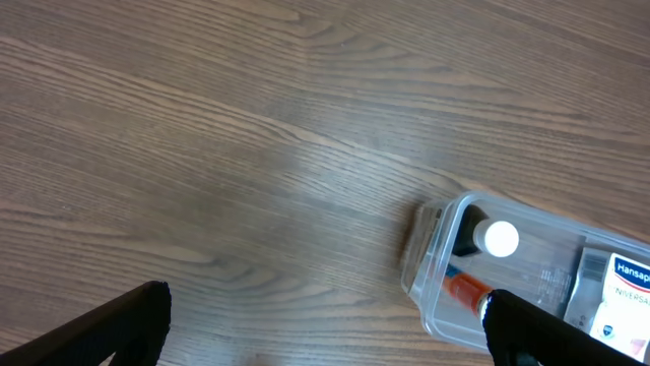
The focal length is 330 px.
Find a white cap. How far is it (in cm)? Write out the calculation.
Location: (495, 233)
Edge pixels: (473, 235), (518, 241)
Apparent size = √((518 − 473)² + (241 − 235)²) = 45 px
Actual size ≈ 3.6 cm
Depth = focal length × actual size / apparent size = 330 × 3.6 / 45 = 26.4 cm
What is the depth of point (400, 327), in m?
0.377
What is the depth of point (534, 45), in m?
0.399
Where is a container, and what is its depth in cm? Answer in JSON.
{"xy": [533, 272], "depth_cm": 39.4}
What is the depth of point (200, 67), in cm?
35.3
